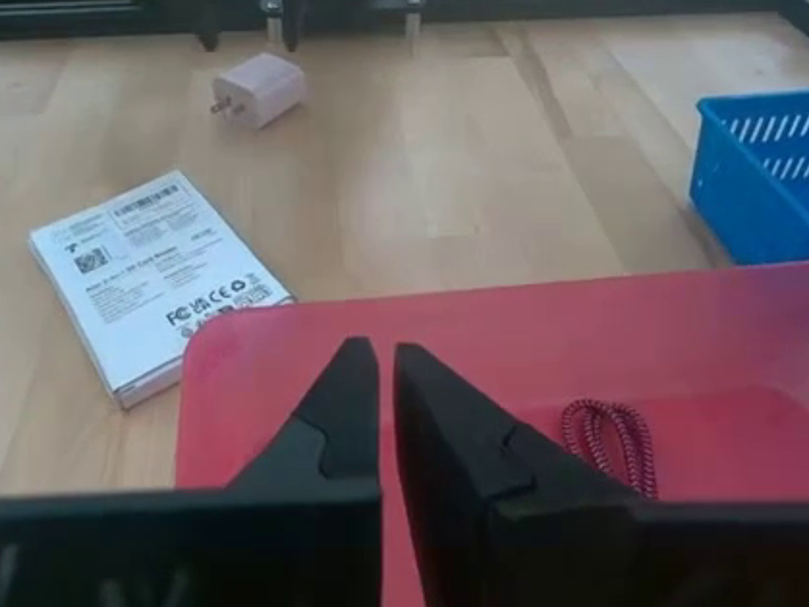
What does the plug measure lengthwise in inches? 2.3
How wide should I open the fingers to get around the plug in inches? 1.6
